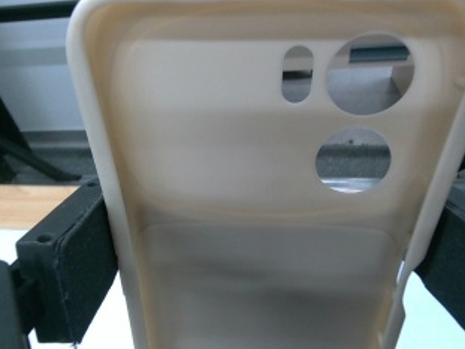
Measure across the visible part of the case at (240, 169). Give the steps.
True size ≈ 7.3 cm
Endpoints: (97, 169), (455, 169)
Size in the image = 455 − 97 = 358 px
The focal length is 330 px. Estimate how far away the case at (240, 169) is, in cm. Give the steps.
Distance from the camera = focal length × true size ÷ size in the image = 330 × 7.3 ÷ 358 = 6.7 cm
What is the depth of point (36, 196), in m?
0.470
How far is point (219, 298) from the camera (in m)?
0.086
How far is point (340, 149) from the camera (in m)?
1.427
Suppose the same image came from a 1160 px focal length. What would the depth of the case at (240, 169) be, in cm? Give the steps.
Distance from the camera = focal length × true size ÷ size in the image = 1160 × 7.3 ÷ 358 = 23.7 cm
